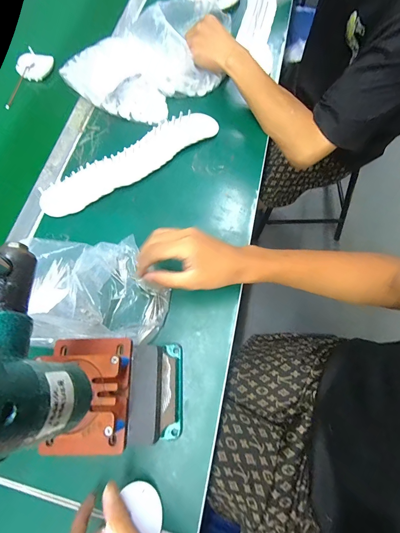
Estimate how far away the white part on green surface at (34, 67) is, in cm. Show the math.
Opposite edges: (17, 59), (50, 72)
Actual size ≈ 7.7 cm
Apparent size = √((50 - 17)² + (72 - 59)²) = 35 px
Focal length ≈ 280 px
Depth = focal length × actual size / apparent size = 280 × 7.7 / 35 = 61.6 cm
